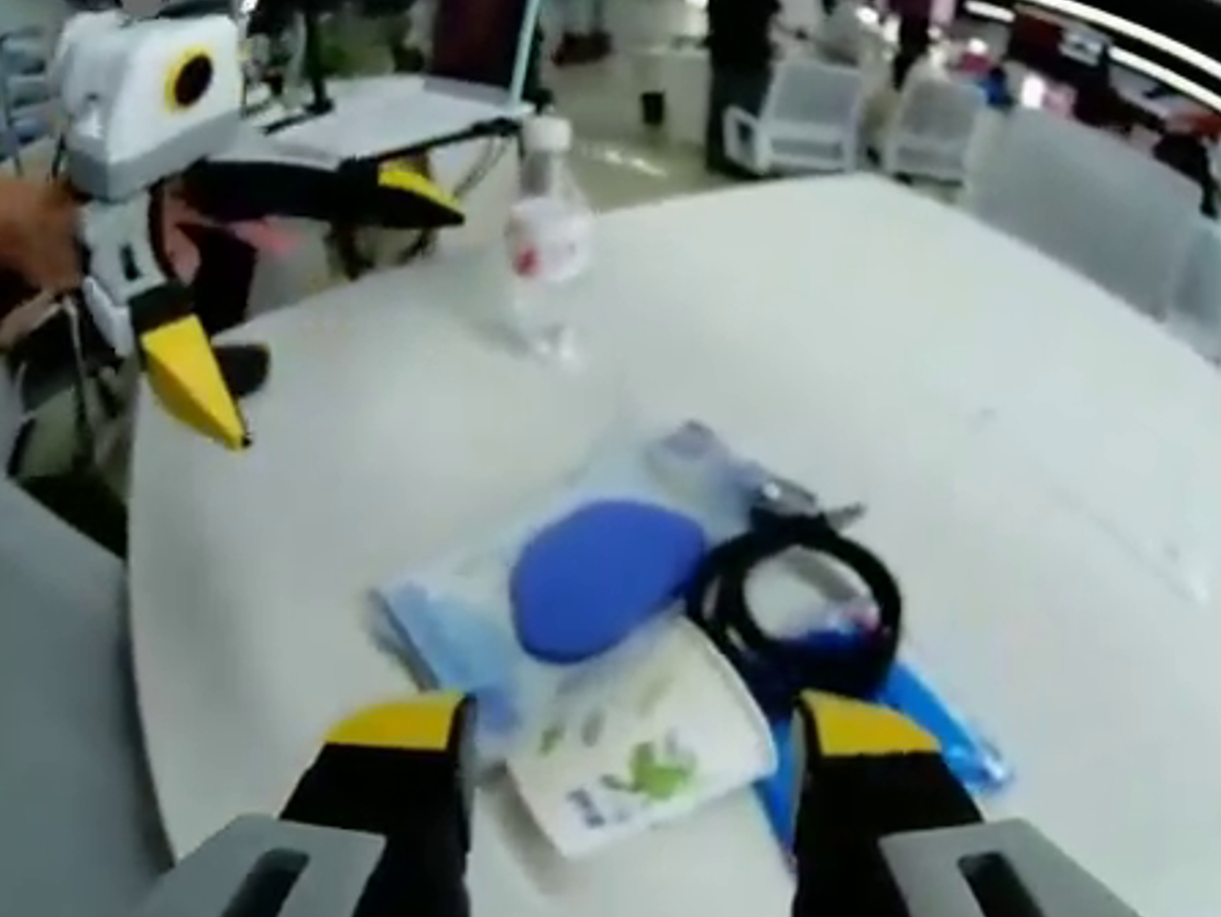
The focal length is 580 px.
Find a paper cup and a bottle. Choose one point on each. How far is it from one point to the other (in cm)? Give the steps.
Paper cup: pixel (655, 734), depth: about 17.0 cm
Bottle: pixel (551, 223), depth: about 37.3 cm
Gap across the image: about 25.1 cm
Depth gap = 37.3 - 17.0 = 20.3 cm
Distance = sqrt(gap across the image^2 + depth gap^2) = sqrt(25.1^2 + 20.3^2) = 32.3 cm
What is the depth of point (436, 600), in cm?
26.2
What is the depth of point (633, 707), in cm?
17.7
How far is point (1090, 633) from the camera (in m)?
0.25
